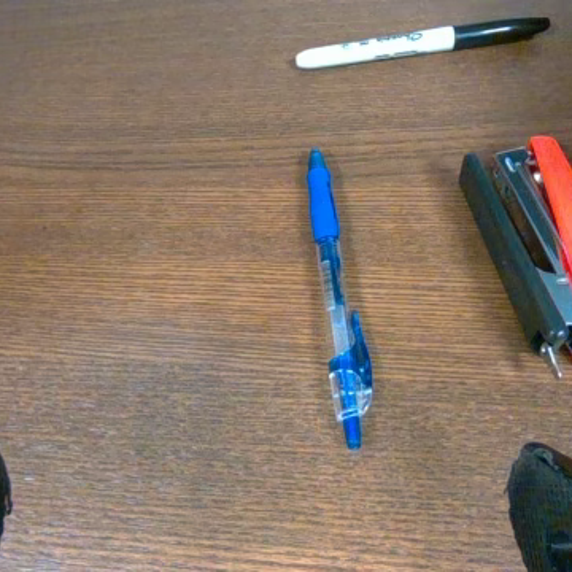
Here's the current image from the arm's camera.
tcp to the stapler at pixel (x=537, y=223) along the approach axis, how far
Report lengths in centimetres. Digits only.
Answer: 12.3
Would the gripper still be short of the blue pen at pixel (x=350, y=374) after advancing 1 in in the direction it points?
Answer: Yes.
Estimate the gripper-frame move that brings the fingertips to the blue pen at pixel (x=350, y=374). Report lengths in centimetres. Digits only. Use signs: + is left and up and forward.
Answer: [-3.2, -4.2, 8.8]
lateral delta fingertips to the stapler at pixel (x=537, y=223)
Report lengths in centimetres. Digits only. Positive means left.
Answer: -10.8
